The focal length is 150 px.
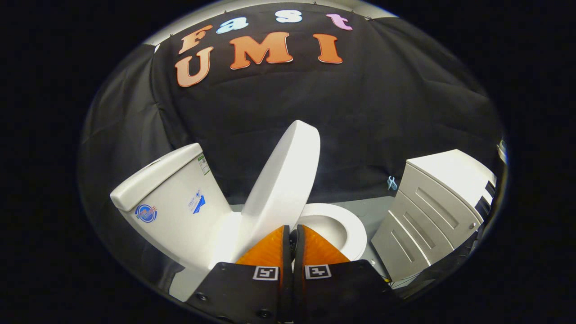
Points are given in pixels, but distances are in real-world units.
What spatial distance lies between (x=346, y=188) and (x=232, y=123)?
1.149 metres

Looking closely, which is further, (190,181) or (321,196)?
(321,196)

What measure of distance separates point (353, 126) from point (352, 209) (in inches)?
31.52

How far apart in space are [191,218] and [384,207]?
4.543 ft

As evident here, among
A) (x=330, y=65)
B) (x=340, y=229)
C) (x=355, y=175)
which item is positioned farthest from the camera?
(x=355, y=175)

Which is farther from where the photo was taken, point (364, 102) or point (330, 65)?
point (364, 102)

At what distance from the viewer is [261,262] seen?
2.94 inches

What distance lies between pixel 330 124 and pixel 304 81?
0.389 meters

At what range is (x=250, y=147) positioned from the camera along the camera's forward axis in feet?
3.415

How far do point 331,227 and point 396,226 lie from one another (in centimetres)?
31.1

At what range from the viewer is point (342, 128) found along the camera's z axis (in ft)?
3.196

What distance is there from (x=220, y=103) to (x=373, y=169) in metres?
1.387

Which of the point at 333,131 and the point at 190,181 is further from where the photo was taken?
the point at 333,131

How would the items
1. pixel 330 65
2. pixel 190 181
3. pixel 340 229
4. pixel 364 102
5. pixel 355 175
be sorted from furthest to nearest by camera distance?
1. pixel 355 175
2. pixel 364 102
3. pixel 330 65
4. pixel 340 229
5. pixel 190 181

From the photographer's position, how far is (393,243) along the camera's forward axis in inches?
16.87

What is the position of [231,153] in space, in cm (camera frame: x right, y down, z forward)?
(-47.8, -10.2, 106.5)

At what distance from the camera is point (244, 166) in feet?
3.701

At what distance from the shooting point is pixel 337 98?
0.860 meters

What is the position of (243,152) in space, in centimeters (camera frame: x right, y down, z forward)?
(-37.4, -10.3, 106.4)

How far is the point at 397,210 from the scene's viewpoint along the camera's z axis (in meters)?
0.465

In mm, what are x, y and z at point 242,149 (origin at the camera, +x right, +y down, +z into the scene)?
(-372, -129, 1048)

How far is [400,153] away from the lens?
104.0 cm

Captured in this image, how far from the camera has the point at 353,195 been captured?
1266mm
